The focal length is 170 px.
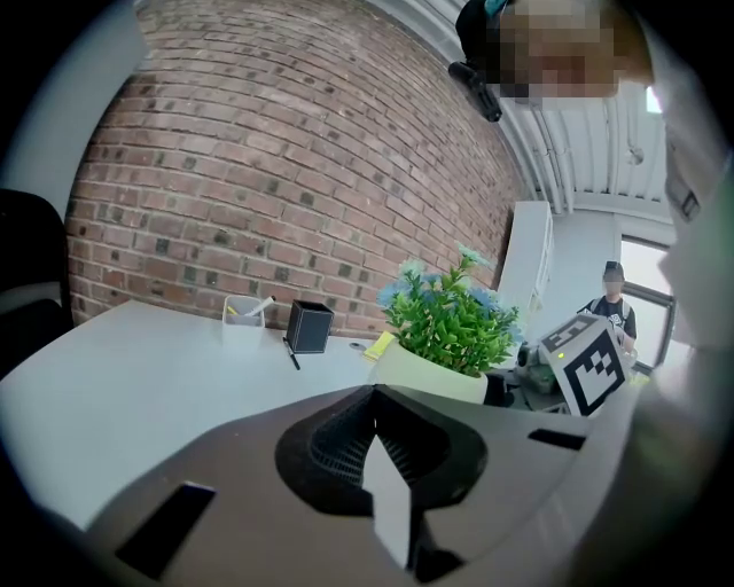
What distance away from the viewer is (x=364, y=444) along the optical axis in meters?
0.085

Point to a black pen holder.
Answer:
[307,327]

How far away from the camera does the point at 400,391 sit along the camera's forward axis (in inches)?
3.74

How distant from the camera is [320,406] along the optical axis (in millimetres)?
75

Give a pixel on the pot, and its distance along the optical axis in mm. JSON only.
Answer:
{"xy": [430, 374], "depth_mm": 134}

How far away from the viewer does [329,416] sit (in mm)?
65

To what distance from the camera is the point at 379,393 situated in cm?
9.7

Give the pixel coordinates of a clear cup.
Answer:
[242,310]

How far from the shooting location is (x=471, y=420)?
2.24 inches

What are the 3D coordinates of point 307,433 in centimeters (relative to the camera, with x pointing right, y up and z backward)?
(-2.2, -5.0, -5.1)

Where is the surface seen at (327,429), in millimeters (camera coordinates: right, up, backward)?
(-16, -54, -59)

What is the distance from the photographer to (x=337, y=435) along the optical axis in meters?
0.065

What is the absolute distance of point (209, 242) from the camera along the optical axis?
450 millimetres
